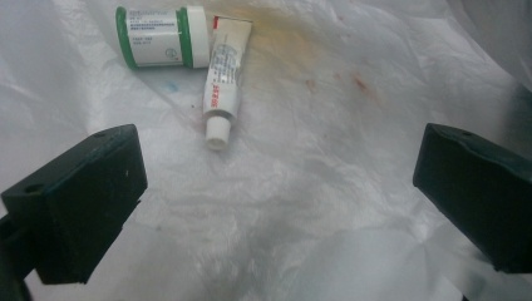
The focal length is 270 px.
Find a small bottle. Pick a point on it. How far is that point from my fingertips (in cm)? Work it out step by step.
Where the fingertips would meet: pixel (278, 139), depth ≈ 10.8 cm
Small bottle: pixel (163, 35), depth ≈ 17.6 cm
Forward = object depth - fingertip depth = 17.6 - 10.8 = 6.8 cm
Right of the fingertips ≈ -7.1 cm
Down from the fingertips ≈ -7.0 cm
Straight-line distance = sqrt(forward^2 + right^2 + down^2) = sqrt(6.8^2 + (-7.1)^2 + (-7.0)^2) = 12.1 cm
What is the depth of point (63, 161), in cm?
6.4
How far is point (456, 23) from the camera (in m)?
0.303
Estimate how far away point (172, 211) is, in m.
0.152
